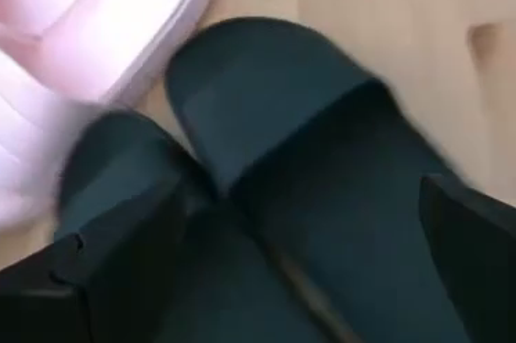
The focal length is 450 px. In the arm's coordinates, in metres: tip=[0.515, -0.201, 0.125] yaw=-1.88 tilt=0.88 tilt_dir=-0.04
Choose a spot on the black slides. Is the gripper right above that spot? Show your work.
Black slides: pixel (292, 130)
Where the gripper would land: (366, 271)
Error right in the picture ≈ -0.020 m
Error up in the picture ≈ 0.051 m
Picture right, in the arm's axes = (cos(yaw), sin(yaw)) = (cos(-1.88), sin(-1.88)) = (-0.304, -0.953)
Picture up, in the arm's axes = (-sin(yaw), cos(yaw)) = (0.953, -0.304)
Move = error right × picture right + error up × picture up = -0.020 × (-0.304, -0.953) + 0.051 × (0.953, -0.304) = (0.055, 0.004) m
New position = tip + move = (0.515, -0.201) + (0.055, 0.004) = (0.570, -0.197) m
Length of the move = √(0.055² + 0.004²) = 0.055 m
Lined up (within 0.02 m)? 0.055 ≥ 0.02, so no
